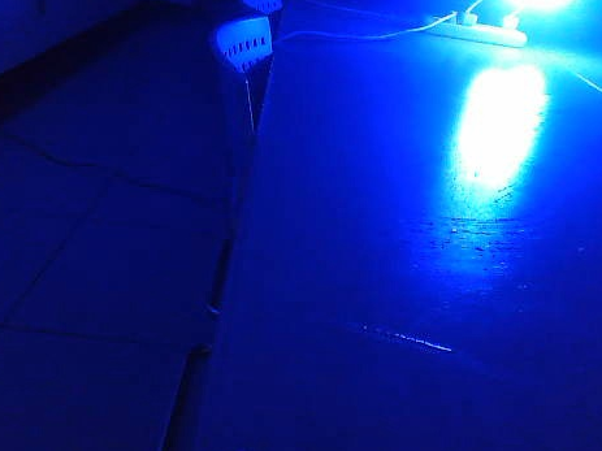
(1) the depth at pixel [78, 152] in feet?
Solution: 7.5 ft.
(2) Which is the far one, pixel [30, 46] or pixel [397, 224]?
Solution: Pixel [30, 46].
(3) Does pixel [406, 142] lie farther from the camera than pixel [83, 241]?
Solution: No.
